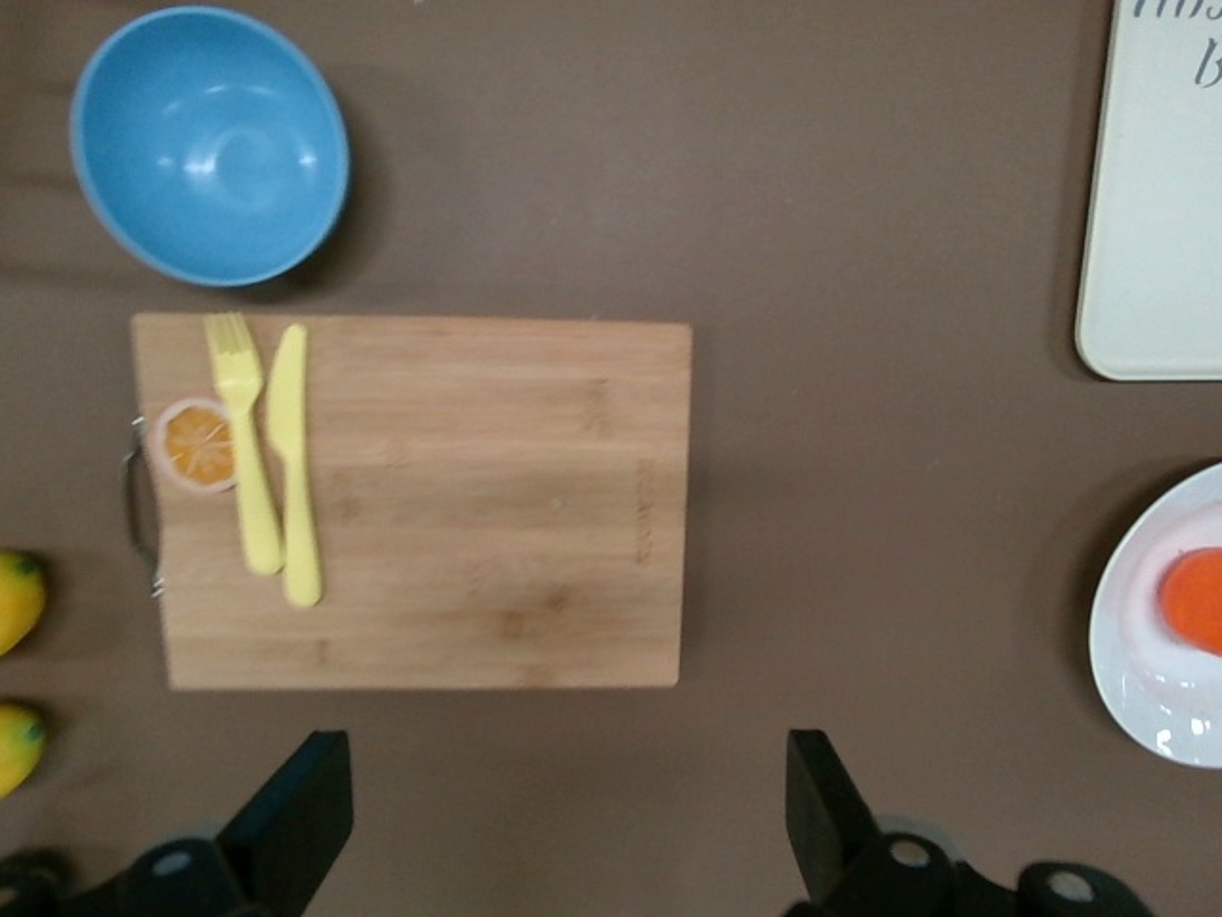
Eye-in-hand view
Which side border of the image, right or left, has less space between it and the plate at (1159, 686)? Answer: Right
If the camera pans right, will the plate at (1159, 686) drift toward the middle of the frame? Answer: Yes
